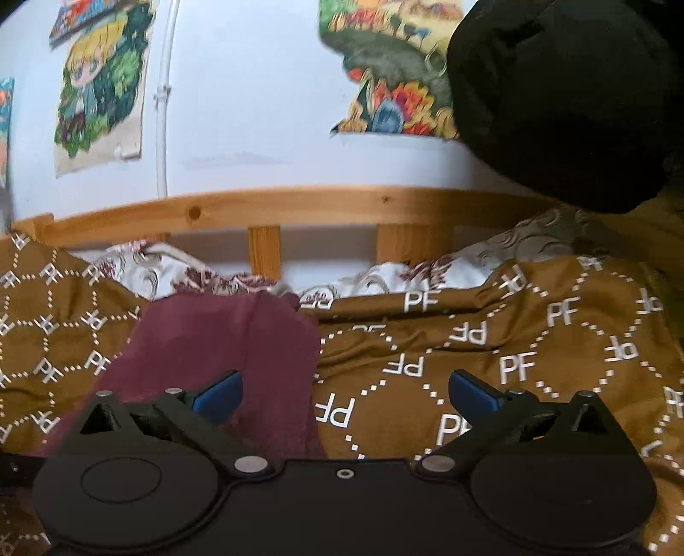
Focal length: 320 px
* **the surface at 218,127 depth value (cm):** 44.0
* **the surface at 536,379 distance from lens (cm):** 22.1
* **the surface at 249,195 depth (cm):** 42.2
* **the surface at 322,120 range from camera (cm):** 44.6
